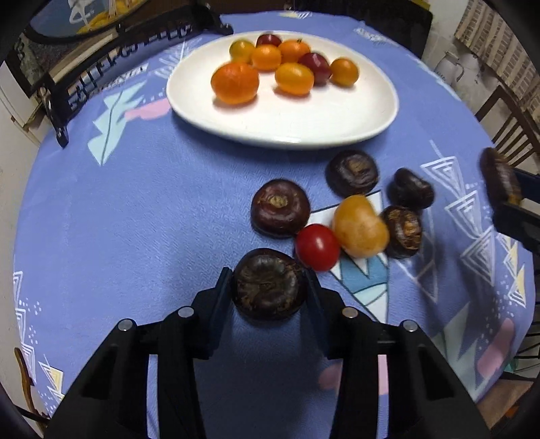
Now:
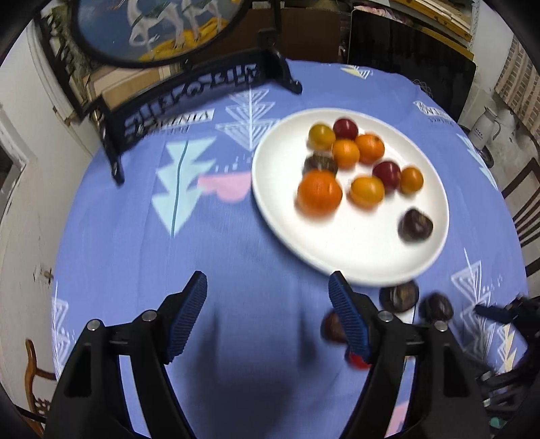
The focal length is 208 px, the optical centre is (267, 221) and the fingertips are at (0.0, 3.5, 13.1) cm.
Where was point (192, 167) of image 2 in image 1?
[123, 107]
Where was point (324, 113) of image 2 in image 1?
[247, 36]
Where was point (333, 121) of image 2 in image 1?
[256, 39]
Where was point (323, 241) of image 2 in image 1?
[244, 123]
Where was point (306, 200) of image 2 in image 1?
[219, 88]
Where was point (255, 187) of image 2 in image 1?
[170, 94]
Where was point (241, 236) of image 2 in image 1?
[160, 141]
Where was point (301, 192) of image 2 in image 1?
[213, 83]
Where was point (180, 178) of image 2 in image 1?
[111, 118]
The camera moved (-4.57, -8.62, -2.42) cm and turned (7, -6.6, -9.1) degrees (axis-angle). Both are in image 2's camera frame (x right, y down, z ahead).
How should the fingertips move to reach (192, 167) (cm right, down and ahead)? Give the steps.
In image 1: (123, 107)
Lens distortion: too large to triangulate
Depth ≈ 27.0 cm
Right of the camera ≈ -10.4 cm
Down from the camera ≈ -7.5 cm
Offset = (right, down, depth) - fingertips = (-10.4, -7.5, 27.0) - (0.0, 3.5, 13.1) = (-10.4, -11.0, 13.9) cm
Between the fingers? no
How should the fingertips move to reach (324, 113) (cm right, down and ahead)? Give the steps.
In image 1: (247, 36)
Lens distortion: too large to triangulate
Depth ≈ 27.0 cm
Right of the camera ≈ 8.5 cm
Down from the camera ≈ -16.0 cm
Offset = (right, down, depth) - fingertips = (8.5, -16.0, 27.0) - (0.0, 3.5, 13.1) = (8.5, -19.5, 13.9) cm
Between the fingers? no
